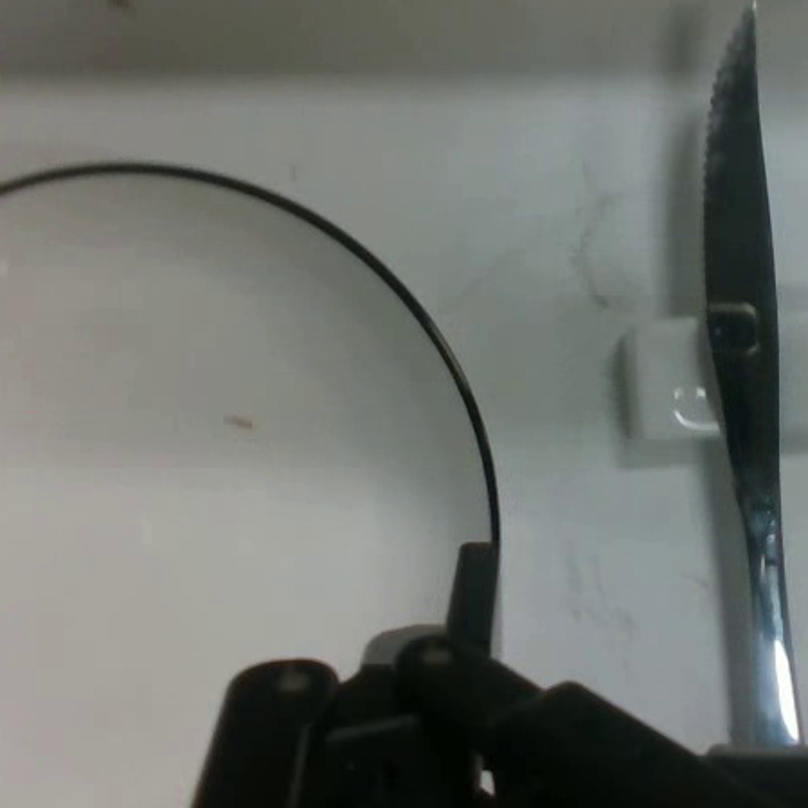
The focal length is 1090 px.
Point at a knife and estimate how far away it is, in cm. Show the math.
Position in the image: (736, 211)
Edge pixels: (716, 380), (777, 376)
Span in the image = sqrt((777 - 716)^2 + (380 - 376)^2) = 61 px
Physical span ≈ 1.4 cm
Depth = focal length * physical span / span in the image = 1090 * 1.4 / 61 = 25.0 cm
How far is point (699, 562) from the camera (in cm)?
26.4
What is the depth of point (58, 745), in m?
0.263
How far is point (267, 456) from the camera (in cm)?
26.8
